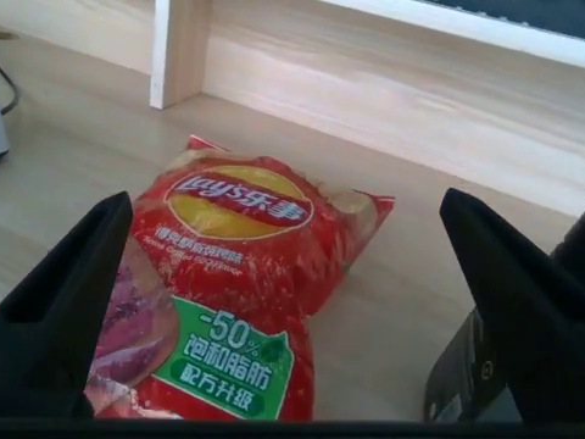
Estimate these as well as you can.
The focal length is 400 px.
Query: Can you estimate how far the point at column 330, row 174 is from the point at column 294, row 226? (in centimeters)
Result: 20.5 centimeters
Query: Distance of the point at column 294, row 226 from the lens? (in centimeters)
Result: 20.3 centimeters
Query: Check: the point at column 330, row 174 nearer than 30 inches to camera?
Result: yes
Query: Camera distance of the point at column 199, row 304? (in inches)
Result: 6.3 inches
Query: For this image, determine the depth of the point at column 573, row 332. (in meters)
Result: 0.077 meters
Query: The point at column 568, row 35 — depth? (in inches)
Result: 12.9 inches
